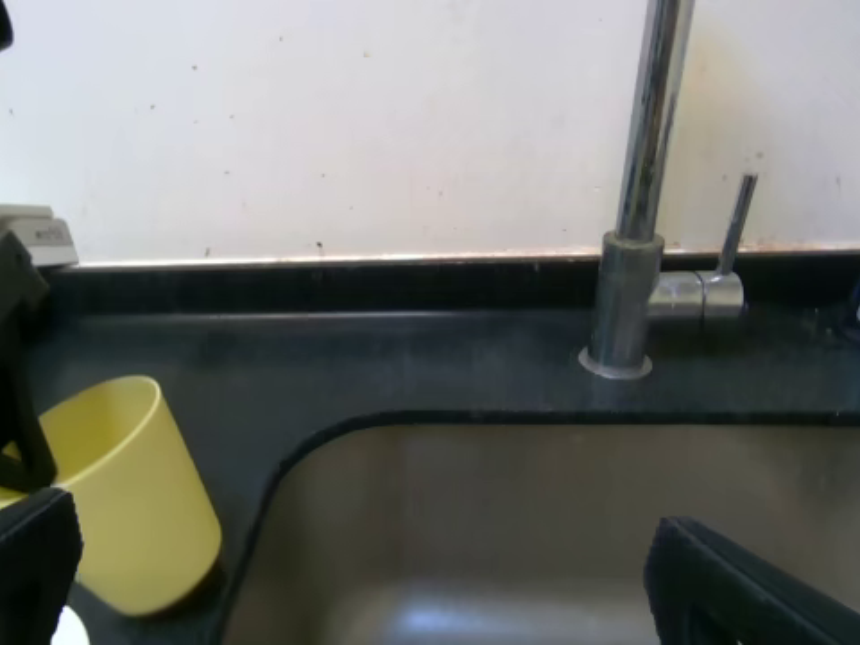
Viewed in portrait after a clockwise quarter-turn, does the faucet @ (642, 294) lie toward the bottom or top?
Bottom.
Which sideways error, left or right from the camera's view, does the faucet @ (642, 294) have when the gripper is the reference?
Right.
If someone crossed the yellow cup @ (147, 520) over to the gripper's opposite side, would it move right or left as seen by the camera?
Right.
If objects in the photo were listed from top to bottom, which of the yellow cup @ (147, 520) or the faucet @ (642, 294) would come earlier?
The faucet.
